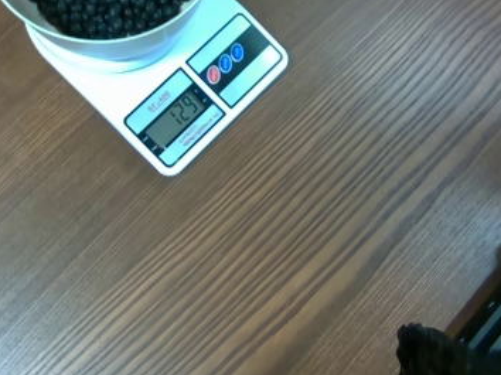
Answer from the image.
Relative to the gripper, the scale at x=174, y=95 is on the left.
The forward offset of the scale from the gripper's fingertips along the gripper's pointing direction is 30.3 centimetres.
